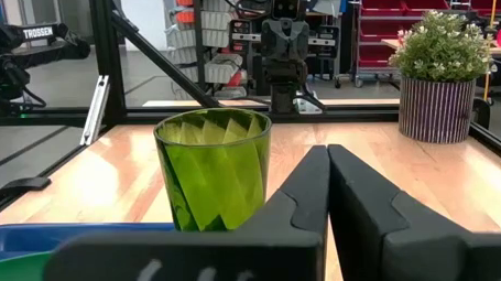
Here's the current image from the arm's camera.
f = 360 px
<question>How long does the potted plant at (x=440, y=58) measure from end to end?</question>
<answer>23.1 cm</answer>
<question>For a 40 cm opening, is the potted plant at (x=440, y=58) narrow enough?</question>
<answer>Yes</answer>
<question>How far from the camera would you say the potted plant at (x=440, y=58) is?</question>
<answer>60.3 cm</answer>
